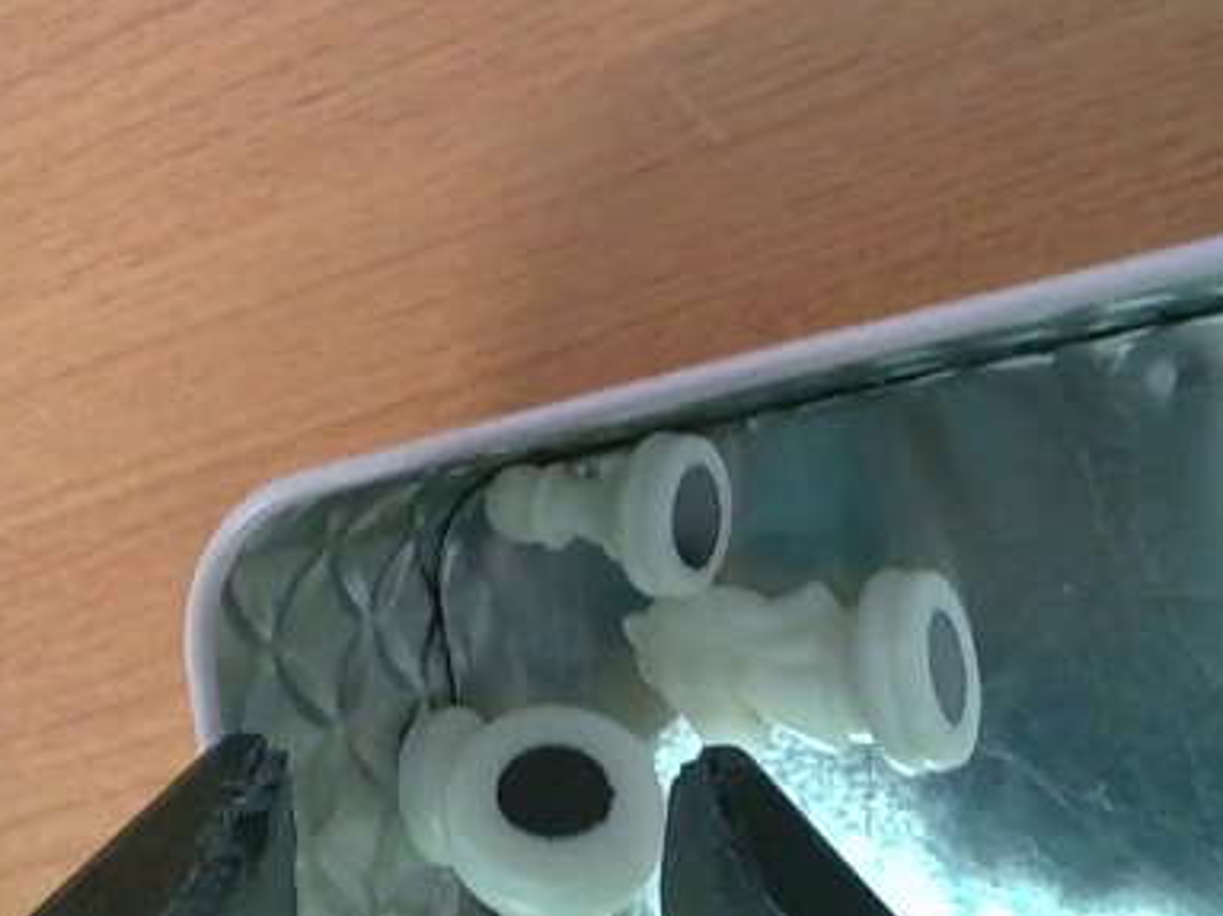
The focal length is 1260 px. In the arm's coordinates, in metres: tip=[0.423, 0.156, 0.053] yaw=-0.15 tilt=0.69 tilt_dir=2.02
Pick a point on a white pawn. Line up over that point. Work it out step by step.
White pawn: at (882, 671)
Spot straight below the gripper: (589, 741)
Error right in the image ≈ 0.025 m
Error up in the image ≈ 0.007 m
Image right, in the arm's axes = (cos(yaw), sin(yaw)) = (cos(-0.15), sin(-0.15)) = (0.989, -0.149)
Image up, in the arm's axes = (-sin(yaw), cos(yaw)) = (0.149, 0.989)
Move = error right × image right + error up × image up = 0.025 × (0.989, -0.149) + 0.007 × (0.149, 0.989) = (0.026, 0.003) m
Target = tip + move = (0.423, 0.156) + (0.026, 0.003) = (0.449, 0.159) m
Distance to move = √(0.026² + 0.003²) = 0.026 m
Lined up to begin with (within 0.02 m)? 0.026 ≥ 0.02, so no
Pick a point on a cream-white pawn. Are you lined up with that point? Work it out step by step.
Cream-white pawn: at (534, 805)
Spot straight below the gripper: (589, 741)
Error right in the image ≈ -0.004 m
Error up in the image ≈ -0.006 m
Image right, in the arm's axes = (cos(yaw), sin(yaw)) = (cos(-0.15), sin(-0.15)) = (0.989, -0.149)
Image up, in the arm's axes = (-sin(yaw), cos(yaw)) = (0.149, 0.989)
Move = error right × image right + error up × image up = -0.004 × (0.989, -0.149) + (-0.006) × (0.149, 0.989) = (-0.005, -0.005) m
Target = tip + move = (0.423, 0.156) + (-0.005, -0.005) = (0.418, 0.151) m
Distance to move = √((-0.005)² + (-0.005)²) = 0.007 m
Lined up (within 0.02 m)? 0.007 < 0.02, so yes
